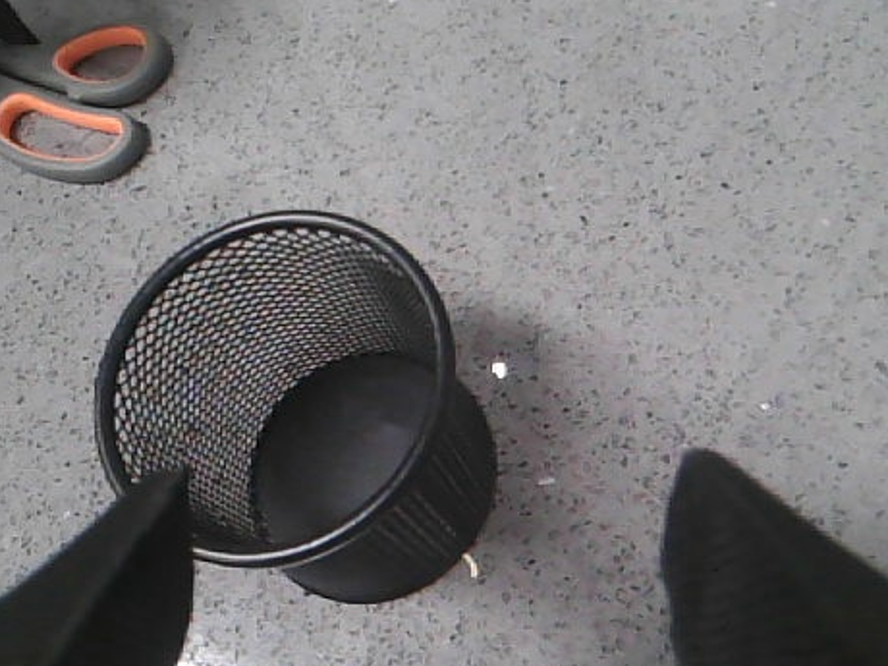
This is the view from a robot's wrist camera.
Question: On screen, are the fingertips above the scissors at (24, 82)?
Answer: no

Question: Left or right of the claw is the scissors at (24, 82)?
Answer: left

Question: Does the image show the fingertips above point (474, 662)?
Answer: yes

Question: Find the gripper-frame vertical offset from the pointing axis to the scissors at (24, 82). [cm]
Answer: up: 0.4

